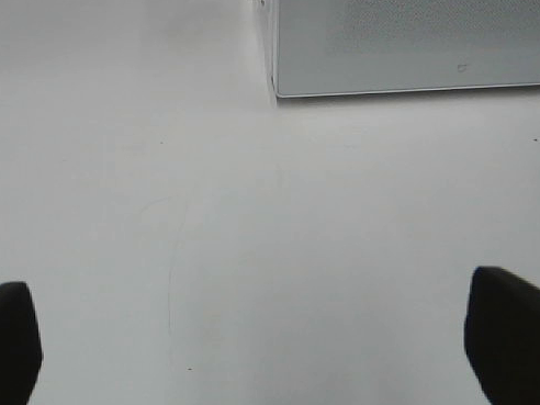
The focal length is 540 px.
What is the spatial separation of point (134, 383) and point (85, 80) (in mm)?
336

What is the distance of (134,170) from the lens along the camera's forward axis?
1.578 feet

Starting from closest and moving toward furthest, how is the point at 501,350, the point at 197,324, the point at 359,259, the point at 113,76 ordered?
the point at 501,350 → the point at 197,324 → the point at 359,259 → the point at 113,76

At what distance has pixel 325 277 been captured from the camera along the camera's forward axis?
0.41 m

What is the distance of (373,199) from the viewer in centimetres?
45.8

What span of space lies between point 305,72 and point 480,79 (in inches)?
6.63

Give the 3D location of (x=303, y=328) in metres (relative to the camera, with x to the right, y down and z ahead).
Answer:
(0.023, 0.089, 0.385)

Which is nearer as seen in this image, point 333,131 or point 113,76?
point 333,131

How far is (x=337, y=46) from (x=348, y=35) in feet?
0.04

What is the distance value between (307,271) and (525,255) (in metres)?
0.17

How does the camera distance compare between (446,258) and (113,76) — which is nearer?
(446,258)

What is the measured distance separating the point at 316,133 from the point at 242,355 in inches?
8.89

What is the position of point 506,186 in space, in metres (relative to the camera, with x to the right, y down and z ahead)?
(0.199, -0.014, 0.466)

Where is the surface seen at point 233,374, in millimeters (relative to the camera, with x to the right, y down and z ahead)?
(-25, 115, 364)

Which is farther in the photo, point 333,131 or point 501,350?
point 333,131

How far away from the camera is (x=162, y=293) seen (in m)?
0.40

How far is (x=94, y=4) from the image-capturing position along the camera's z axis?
0.65 m

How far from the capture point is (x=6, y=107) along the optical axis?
1.762ft

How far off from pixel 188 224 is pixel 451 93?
0.960 ft

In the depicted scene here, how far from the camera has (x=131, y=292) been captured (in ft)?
1.32

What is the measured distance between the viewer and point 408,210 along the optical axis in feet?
1.48

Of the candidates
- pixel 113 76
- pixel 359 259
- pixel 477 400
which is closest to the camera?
pixel 477 400

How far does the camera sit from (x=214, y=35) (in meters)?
0.61
